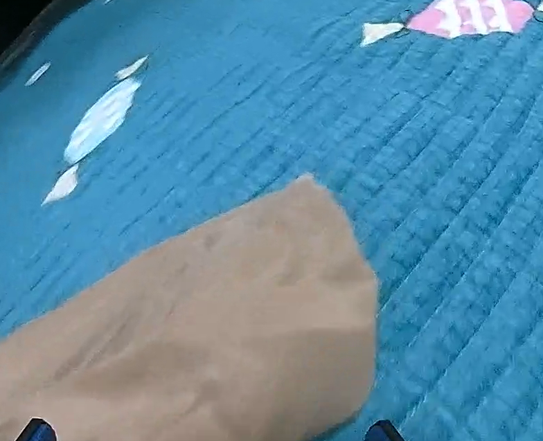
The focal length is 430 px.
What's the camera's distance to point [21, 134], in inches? ~16.3 inches
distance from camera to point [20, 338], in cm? ~18.8 centimetres
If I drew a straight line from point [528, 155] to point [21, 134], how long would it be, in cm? ~46.6 centimetres
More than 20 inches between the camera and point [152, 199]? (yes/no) No
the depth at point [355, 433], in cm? ~13.6 centimetres
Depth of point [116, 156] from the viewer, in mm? ~300 millimetres
